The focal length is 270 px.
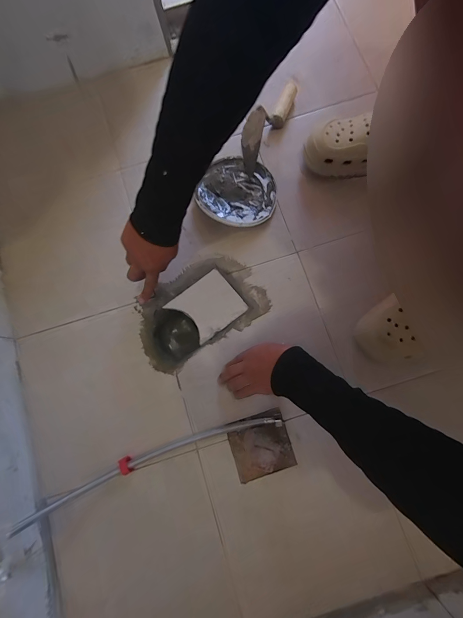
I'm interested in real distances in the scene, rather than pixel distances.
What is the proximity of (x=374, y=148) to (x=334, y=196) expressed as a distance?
0.105m

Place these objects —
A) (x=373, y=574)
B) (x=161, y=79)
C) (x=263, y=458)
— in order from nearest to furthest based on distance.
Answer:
(x=263, y=458)
(x=373, y=574)
(x=161, y=79)

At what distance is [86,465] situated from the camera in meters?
0.479

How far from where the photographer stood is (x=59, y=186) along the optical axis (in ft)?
2.055

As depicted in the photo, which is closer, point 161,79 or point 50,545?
point 50,545

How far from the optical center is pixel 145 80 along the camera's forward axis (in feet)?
2.140

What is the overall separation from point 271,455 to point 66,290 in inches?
19.35

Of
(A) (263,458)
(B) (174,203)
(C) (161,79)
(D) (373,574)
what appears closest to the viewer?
(B) (174,203)

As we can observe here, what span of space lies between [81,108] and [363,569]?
3.596 ft

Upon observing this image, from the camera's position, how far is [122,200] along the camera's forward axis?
586 mm

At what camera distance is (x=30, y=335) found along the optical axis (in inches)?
20.78

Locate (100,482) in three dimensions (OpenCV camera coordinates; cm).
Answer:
(-21.9, 29.1, 44.9)

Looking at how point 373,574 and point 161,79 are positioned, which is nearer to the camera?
point 373,574

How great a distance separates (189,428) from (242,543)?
0.205 meters

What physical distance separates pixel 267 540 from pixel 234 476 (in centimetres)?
11.3

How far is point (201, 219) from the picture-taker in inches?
22.03

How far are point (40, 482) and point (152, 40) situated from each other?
0.928m

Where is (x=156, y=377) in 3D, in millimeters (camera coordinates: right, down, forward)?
(-142, 132, 514)

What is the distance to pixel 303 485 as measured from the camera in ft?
1.495

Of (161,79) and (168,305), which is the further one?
(161,79)

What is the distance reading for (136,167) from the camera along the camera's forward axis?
0.590m

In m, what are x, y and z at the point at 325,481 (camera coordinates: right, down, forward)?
(0.158, 0.292, 0.453)

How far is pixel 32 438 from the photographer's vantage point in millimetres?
509
